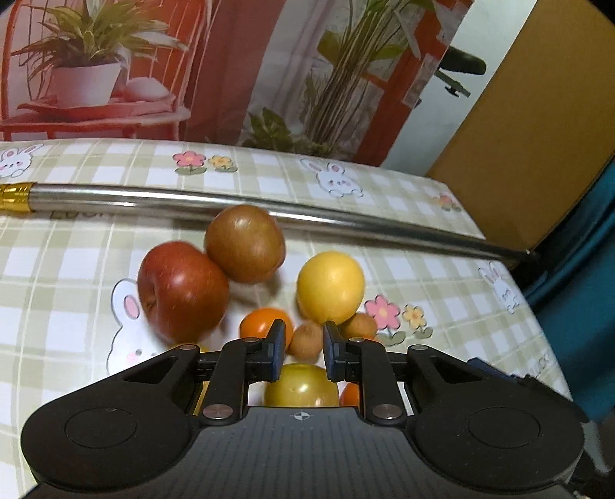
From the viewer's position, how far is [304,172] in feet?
1.270

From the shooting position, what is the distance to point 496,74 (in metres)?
0.389

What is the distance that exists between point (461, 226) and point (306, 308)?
38.5cm

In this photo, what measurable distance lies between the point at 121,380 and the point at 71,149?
36.3 centimetres

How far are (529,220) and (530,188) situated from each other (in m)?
0.072

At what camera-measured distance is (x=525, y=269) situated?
557 millimetres

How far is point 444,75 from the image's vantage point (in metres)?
0.690

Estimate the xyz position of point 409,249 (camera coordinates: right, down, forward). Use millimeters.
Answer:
(136, -12, 350)

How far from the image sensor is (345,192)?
0.385m

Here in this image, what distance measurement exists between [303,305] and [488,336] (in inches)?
10.28

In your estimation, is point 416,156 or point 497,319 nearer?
point 497,319

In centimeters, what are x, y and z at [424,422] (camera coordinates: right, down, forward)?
(2.8, 3.7, 5.3)

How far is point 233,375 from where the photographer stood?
0.079 m

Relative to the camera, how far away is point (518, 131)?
16.33 inches

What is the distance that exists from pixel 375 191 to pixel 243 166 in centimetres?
19.9

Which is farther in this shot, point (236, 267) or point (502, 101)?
point (502, 101)

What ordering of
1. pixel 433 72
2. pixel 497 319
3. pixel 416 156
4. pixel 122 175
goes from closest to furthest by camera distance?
pixel 122 175 → pixel 497 319 → pixel 433 72 → pixel 416 156

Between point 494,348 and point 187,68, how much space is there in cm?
64.5

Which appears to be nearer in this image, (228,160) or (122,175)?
(122,175)

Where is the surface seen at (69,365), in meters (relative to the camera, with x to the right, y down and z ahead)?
(-0.161, 0.073, 0.139)

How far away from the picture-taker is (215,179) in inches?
12.23

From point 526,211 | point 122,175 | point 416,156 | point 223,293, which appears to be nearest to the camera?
point 223,293

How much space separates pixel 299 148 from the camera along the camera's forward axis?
61.9 centimetres
